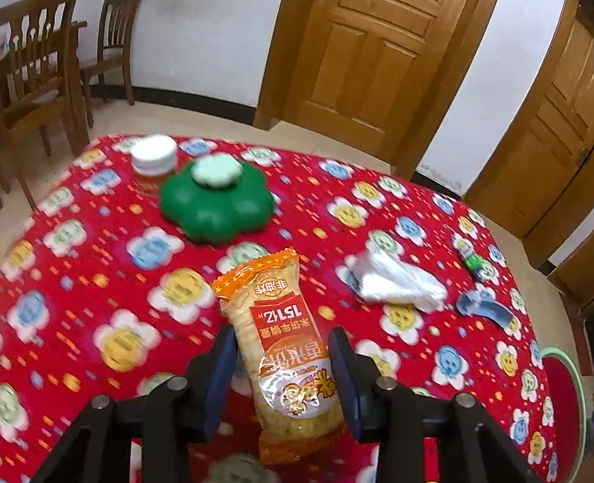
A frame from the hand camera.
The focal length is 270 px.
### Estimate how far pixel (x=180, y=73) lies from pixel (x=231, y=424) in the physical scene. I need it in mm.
~1842 mm

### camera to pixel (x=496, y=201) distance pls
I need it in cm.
~154.1 cm

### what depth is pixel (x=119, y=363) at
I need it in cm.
~11.9 cm

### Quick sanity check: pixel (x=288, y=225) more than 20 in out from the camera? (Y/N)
N

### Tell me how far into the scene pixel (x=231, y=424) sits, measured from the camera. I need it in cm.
~11.6 cm

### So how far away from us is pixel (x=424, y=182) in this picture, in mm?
~1445 mm

